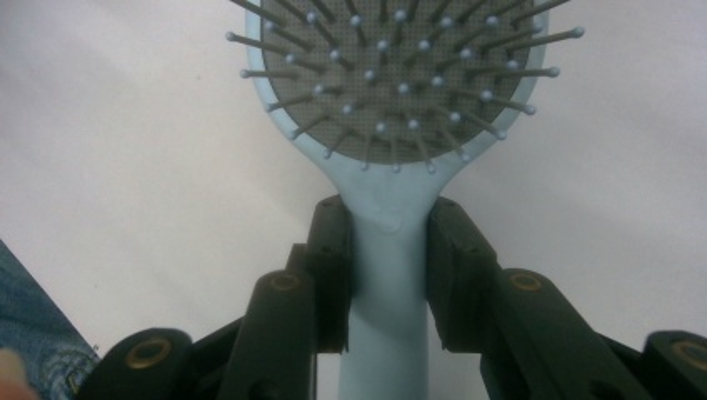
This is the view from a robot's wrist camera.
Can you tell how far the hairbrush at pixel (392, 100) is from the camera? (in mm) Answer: around 81 millimeters
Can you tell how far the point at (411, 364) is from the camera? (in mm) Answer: around 91 millimeters
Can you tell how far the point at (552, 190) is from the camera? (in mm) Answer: around 154 millimeters
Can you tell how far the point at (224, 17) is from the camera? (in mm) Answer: around 199 millimeters
